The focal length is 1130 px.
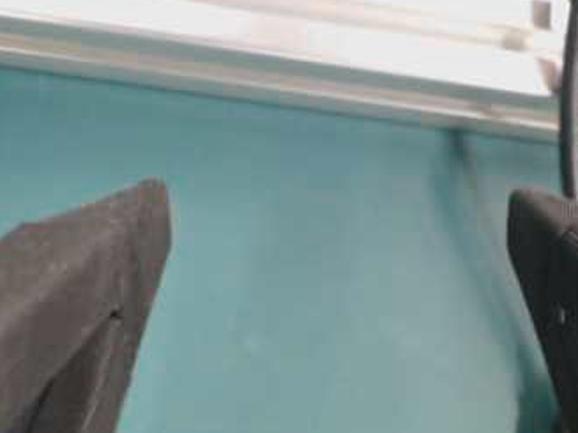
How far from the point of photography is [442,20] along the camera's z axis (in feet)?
0.95

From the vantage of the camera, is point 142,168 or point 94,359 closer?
point 94,359

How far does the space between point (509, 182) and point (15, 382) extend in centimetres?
22.2

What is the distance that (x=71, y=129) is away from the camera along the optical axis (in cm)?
28.8

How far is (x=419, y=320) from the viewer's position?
11.44 inches

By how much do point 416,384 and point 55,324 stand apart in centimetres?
18.3

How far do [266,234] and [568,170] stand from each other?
3.09 inches

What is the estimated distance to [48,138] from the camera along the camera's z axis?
28.6cm

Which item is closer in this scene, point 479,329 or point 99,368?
point 99,368

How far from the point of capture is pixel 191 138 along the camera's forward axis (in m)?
0.29

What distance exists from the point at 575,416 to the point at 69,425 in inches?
2.47

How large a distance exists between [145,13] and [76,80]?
0.03 metres

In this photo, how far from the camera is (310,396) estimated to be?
0.28 metres

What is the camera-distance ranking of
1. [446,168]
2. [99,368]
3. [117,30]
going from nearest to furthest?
[99,368] < [117,30] < [446,168]

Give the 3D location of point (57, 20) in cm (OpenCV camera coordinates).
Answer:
(-5.6, -4.7, 26.9)

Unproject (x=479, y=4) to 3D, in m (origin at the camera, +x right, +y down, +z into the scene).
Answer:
(0.050, -0.056, 0.292)

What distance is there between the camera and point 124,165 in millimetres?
288

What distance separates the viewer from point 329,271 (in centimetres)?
29.0

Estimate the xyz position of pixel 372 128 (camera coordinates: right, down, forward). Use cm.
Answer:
(2.3, -2.4, 30.5)

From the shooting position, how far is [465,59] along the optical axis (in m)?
0.29

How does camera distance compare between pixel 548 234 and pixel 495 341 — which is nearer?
pixel 548 234

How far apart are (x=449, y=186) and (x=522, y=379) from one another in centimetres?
5.4

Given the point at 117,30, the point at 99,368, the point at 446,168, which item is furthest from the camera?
the point at 446,168
